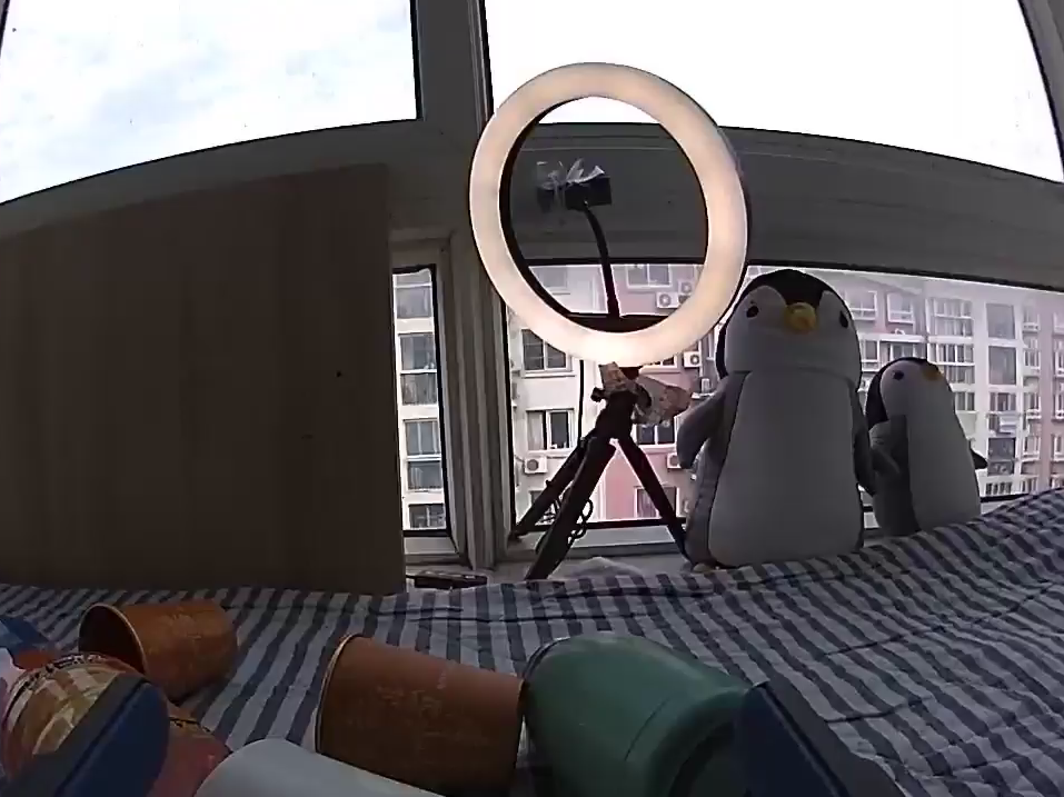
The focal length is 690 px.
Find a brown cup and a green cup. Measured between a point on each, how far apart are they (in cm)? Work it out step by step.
Brown cup: at (419, 719), depth ~ 27.8 cm
Green cup: at (642, 747), depth ~ 22.0 cm
Difference in the image plane ~ 8.0 cm
Depth difference = 27.8 - 22.0 = 5.8 cm
Straight-line distance = sqrt(difference in the image plane**2 + depth difference**2) = sqrt(8.0**2 + 5.8**2) = 9.9 cm
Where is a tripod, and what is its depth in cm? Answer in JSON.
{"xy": [615, 418], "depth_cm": 58.5}
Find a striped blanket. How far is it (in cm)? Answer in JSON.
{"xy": [1003, 714], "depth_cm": 26.2}
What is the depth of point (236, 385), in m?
0.613
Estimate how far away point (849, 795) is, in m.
0.068
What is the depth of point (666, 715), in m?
0.225
